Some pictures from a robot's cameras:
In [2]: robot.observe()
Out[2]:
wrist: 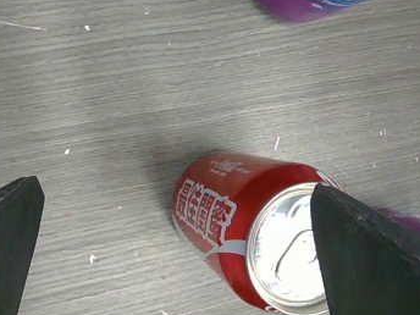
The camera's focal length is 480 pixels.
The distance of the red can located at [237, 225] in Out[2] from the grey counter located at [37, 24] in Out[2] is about 166 millimeters.
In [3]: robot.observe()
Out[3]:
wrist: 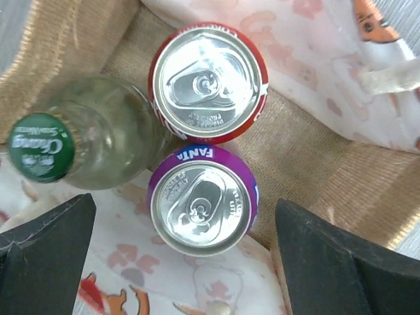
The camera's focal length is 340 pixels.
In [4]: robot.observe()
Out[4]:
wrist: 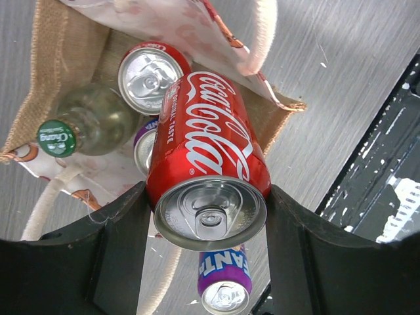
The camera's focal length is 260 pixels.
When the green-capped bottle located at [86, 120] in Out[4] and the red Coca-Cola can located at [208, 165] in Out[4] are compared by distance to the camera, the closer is the red Coca-Cola can.
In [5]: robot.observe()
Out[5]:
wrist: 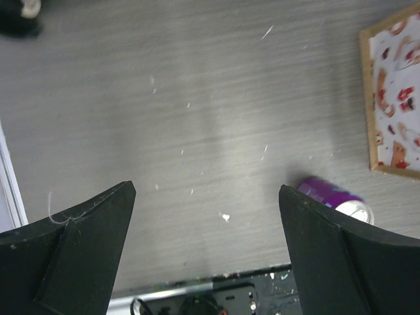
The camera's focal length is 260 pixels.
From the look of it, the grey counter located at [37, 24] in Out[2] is 262 millimeters from the camera.
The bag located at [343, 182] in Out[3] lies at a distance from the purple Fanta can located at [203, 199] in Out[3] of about 101 millimeters.
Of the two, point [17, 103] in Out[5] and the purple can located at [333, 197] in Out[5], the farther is point [17, 103] in Out[5].
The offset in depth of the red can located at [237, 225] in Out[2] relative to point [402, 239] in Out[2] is 91 millimeters.
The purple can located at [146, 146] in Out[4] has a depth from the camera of 229 millimeters.
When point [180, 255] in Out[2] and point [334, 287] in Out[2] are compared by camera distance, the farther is point [180, 255] in Out[2].
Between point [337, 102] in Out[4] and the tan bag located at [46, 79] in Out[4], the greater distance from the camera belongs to point [337, 102] in Out[4].
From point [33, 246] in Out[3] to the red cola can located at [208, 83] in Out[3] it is 110 millimeters.
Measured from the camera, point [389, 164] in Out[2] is 336 millimeters away.
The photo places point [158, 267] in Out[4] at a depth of 420 millimeters.
